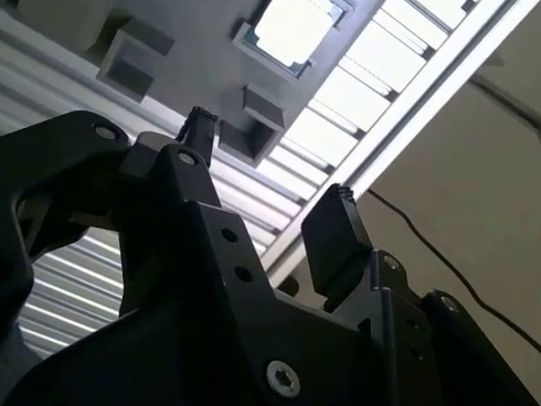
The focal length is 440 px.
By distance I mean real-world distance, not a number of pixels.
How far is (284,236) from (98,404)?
35.8 cm

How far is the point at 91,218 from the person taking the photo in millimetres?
108

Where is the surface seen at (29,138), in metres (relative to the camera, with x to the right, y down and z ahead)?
(-0.050, -0.013, 0.088)

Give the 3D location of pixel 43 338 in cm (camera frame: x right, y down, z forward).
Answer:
(-25.2, 15.0, 48.0)

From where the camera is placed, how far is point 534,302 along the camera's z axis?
5.503 feet

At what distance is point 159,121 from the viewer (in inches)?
13.45

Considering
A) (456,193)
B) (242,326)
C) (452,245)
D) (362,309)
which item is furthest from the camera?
(452,245)

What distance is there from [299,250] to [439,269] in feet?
4.207

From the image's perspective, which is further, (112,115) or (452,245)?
(452,245)

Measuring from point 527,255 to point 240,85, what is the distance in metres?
1.535

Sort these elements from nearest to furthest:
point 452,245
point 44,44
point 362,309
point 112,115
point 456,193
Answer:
point 362,309, point 44,44, point 112,115, point 456,193, point 452,245

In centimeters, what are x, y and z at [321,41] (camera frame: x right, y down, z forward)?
(3.6, -11.4, 30.4)

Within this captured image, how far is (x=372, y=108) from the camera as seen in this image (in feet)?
1.128

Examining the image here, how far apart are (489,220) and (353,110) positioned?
4.191ft

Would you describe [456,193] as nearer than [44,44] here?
No

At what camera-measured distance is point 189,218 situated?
87 millimetres

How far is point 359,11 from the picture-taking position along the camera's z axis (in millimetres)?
294

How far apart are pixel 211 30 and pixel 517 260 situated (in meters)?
1.567

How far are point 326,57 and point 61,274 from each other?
32.6cm

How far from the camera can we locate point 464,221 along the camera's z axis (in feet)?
4.724

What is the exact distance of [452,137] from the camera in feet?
4.153

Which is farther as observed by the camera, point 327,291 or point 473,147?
point 473,147

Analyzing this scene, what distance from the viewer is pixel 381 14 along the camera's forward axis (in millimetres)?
304
